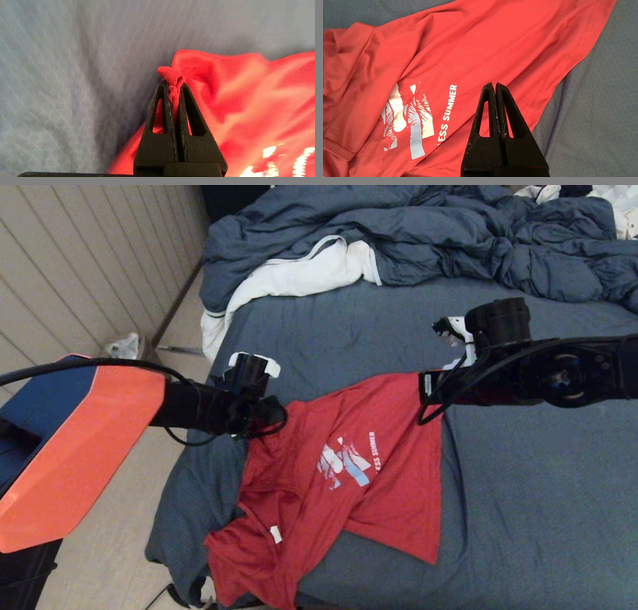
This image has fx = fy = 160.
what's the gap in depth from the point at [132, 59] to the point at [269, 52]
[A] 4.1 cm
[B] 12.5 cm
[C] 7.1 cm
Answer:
A
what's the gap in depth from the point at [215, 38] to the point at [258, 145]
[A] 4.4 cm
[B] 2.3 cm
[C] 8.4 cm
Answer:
B
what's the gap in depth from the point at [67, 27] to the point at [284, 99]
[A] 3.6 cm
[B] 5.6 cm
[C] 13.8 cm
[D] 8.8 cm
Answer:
B
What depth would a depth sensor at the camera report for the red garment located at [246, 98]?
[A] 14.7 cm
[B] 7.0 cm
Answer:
A
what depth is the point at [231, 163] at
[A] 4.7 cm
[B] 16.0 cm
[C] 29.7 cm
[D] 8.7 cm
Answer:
B
